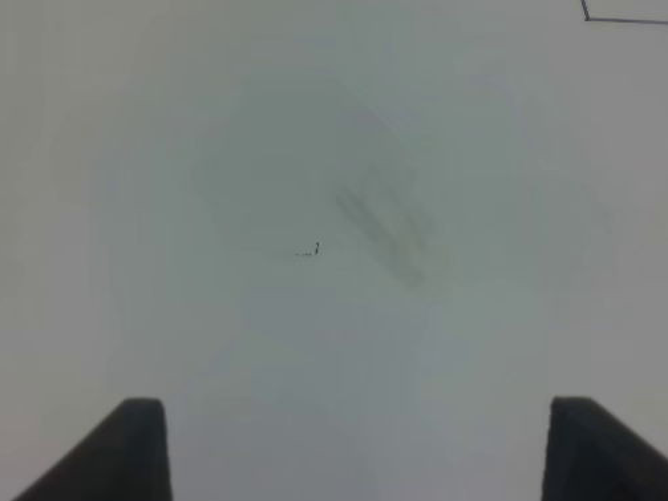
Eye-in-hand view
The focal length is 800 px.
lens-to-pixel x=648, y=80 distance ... 47.8 centimeters
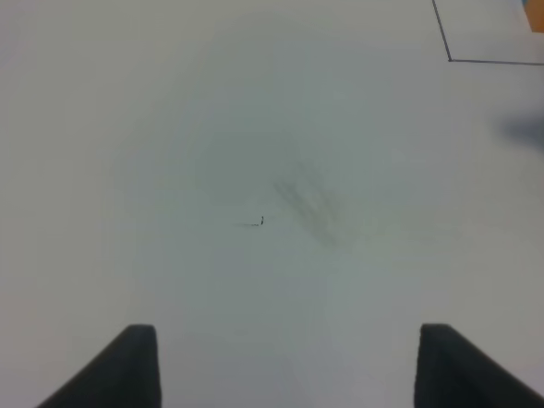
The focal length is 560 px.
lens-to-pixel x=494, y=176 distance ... 43.5 centimeters
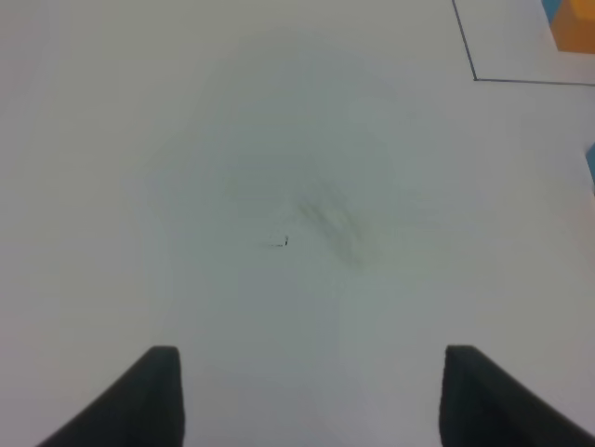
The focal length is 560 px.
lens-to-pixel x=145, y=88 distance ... 45.4 centimeters
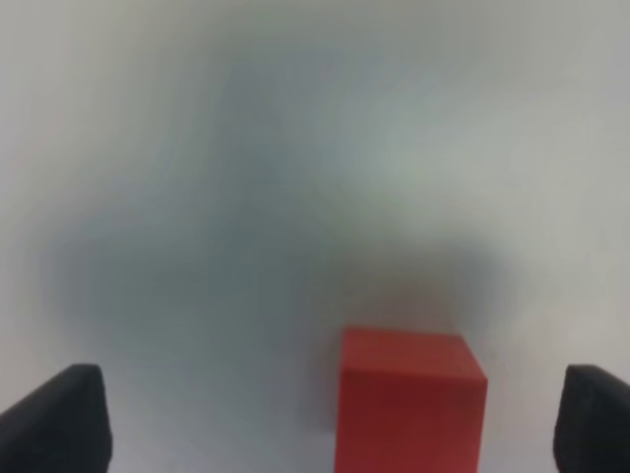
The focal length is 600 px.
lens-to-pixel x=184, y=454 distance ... 22.0 centimeters
